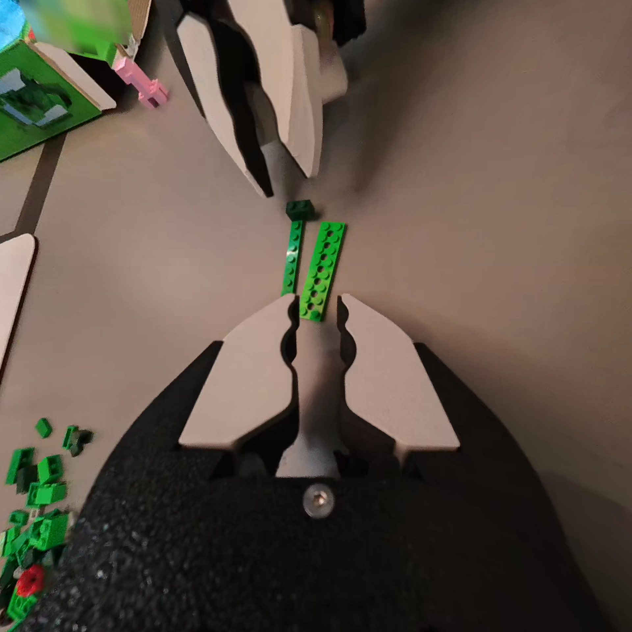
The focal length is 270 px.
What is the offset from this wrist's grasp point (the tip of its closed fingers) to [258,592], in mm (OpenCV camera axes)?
(-9, 50, -105)

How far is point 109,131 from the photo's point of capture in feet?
1.01

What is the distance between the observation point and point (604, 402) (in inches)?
4.17

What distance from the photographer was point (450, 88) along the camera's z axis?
167 millimetres

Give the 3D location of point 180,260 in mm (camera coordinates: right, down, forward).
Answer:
(-109, -44, 212)

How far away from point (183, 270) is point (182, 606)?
206mm

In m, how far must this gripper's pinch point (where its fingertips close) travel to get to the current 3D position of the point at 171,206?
0.18

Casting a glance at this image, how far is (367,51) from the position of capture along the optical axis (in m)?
0.20

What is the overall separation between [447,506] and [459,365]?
9.1 cm

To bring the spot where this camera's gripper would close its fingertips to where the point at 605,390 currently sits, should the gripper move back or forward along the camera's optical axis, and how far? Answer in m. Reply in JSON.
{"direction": "back", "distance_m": 0.037}

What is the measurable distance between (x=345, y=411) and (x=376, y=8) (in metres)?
0.30

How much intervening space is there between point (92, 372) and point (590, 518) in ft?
1.01

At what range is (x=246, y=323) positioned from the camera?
0.341ft

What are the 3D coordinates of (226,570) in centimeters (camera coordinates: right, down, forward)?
(-1.4, 4.0, 4.1)

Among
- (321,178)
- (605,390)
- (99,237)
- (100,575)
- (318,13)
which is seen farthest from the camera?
(99,237)

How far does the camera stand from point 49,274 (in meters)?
0.27

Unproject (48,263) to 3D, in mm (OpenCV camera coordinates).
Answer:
(-283, -55, 281)

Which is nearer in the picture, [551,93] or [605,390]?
[605,390]

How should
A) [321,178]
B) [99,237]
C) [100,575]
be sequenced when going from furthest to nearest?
[99,237]
[321,178]
[100,575]

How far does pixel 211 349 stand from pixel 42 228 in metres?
0.37

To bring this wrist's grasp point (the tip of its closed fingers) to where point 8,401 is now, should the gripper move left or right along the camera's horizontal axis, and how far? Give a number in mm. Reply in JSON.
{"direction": "left", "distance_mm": 281}

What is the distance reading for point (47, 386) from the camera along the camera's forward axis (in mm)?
228

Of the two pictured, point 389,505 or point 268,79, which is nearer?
point 389,505

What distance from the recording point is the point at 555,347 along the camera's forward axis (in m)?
0.12

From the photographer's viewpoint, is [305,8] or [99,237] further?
[99,237]

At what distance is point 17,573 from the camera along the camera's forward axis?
174 millimetres

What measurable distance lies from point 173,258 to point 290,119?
0.477 ft
